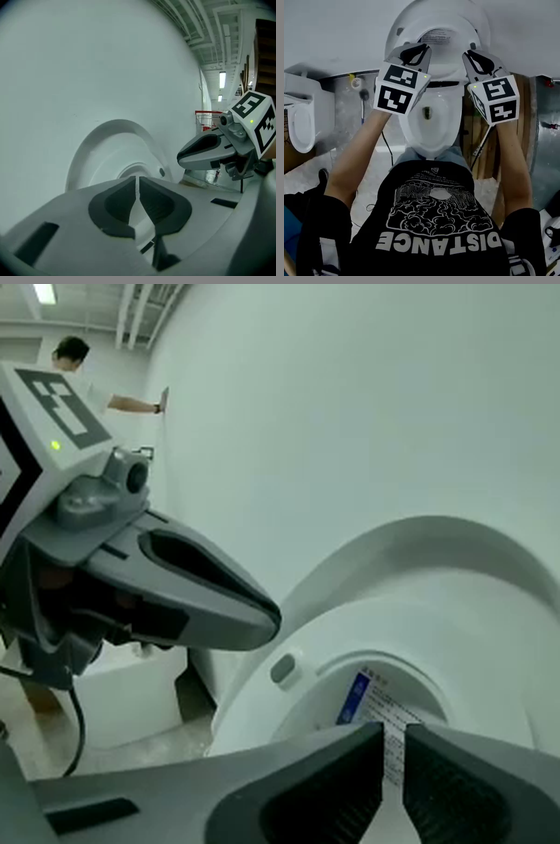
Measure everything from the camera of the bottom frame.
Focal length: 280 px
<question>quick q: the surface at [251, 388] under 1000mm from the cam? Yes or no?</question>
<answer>Yes</answer>
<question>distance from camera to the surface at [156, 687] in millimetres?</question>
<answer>Approximately 1077mm</answer>
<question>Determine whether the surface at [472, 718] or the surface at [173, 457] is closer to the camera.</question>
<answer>The surface at [472, 718]</answer>
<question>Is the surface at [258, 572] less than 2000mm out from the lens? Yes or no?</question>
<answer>Yes</answer>
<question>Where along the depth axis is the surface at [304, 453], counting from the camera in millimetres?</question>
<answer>Approximately 519mm</answer>
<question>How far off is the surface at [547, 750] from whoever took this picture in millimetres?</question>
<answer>Approximately 124mm</answer>
